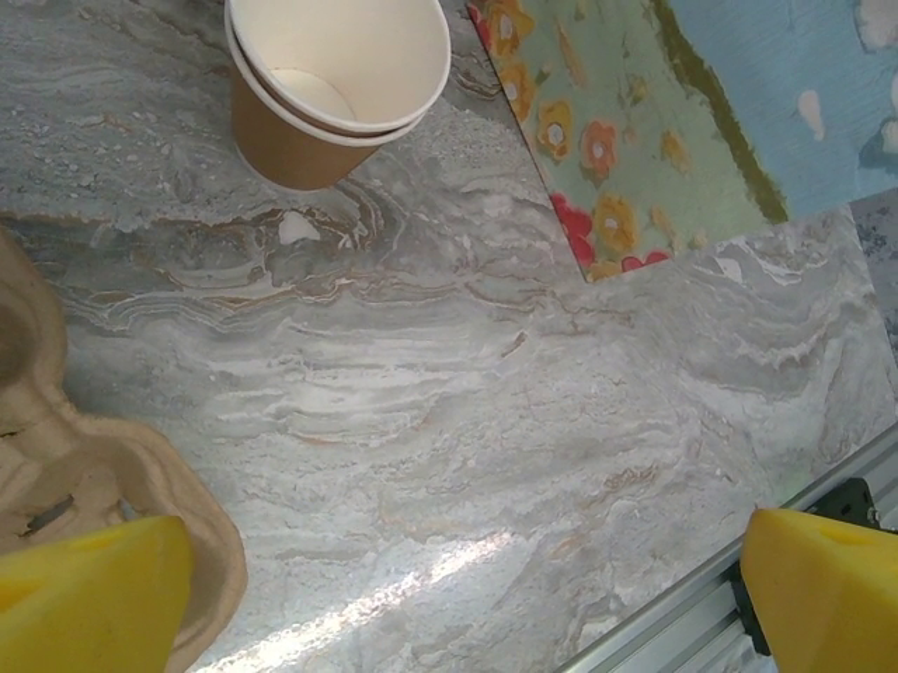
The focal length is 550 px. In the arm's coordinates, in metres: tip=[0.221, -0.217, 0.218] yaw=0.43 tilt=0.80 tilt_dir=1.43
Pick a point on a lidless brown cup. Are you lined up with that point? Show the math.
Lidless brown cup: at (298, 154)
Spot straight below the gripper: (263, 483)
Gap right in the picture ≈ -0.005 m, ignoring height (the point only appears right of the landing spot because of the viewpoint)
Gap up in the picture ≈ 0.141 m
Picture right, in the arm's axes = (cos(yaw), sin(yaw)) = (cos(0.43), sin(0.43)) = (0.909, 0.417)
Picture up, in the arm's axes = (-sin(yaw), cos(yaw)) = (-0.417, 0.909)
Move = gap right · picture right + gap up · picture up = -0.005 · (0.909, 0.417) + 0.141 · (-0.417, 0.909) = (-0.063, 0.126) m
Target = tip + move = (0.221, -0.217) + (-0.063, 0.126) = (0.158, -0.091) m
Distance to move = √((-0.063)² + 0.126²) = 0.141 m
Lined up (within 0.02 m)? 0.141 ≥ 0.02, so no
